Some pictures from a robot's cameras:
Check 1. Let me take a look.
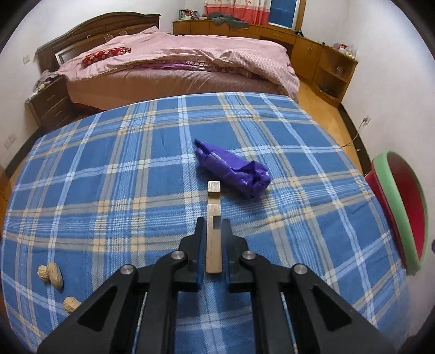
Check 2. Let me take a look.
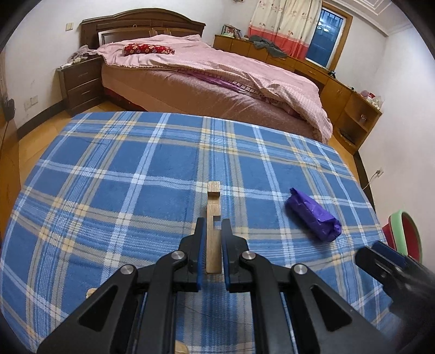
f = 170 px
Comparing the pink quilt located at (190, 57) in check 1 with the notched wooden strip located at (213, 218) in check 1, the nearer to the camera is the notched wooden strip.
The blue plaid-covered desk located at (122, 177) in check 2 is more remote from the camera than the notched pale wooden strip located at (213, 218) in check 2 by 2.9 centimeters.
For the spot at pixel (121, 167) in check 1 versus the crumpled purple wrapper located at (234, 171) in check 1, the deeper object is the spot at pixel (121, 167) in check 1.
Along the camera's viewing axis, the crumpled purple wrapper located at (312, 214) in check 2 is 14.6 centimeters out.
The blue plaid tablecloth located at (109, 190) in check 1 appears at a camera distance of 14.2 centimeters.
